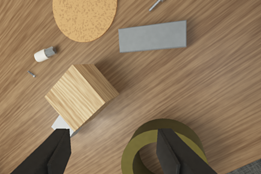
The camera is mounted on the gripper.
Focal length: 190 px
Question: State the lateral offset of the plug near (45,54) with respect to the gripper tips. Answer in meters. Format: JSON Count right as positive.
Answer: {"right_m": -0.106}

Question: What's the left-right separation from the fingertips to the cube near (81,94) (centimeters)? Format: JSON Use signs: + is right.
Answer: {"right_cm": -4.0}

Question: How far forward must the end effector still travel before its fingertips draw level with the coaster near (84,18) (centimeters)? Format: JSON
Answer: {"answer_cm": 17.3}

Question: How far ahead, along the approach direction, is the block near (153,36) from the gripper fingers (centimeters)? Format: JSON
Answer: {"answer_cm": 12.8}

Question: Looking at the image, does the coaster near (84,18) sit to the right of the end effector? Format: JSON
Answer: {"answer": false}

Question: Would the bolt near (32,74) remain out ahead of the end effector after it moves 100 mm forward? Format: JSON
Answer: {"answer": true}

